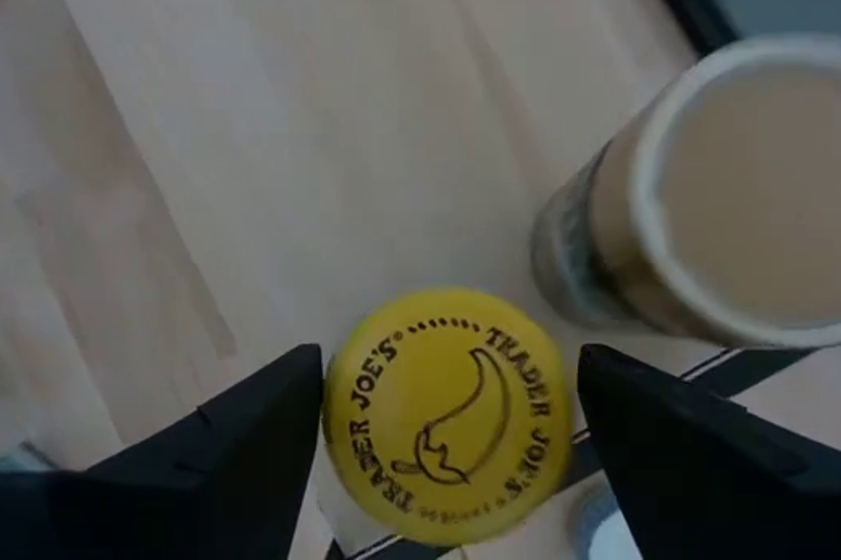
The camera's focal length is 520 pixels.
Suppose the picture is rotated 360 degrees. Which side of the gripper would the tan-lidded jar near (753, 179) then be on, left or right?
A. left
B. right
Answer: B
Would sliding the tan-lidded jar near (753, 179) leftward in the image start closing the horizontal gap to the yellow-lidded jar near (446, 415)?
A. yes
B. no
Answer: A
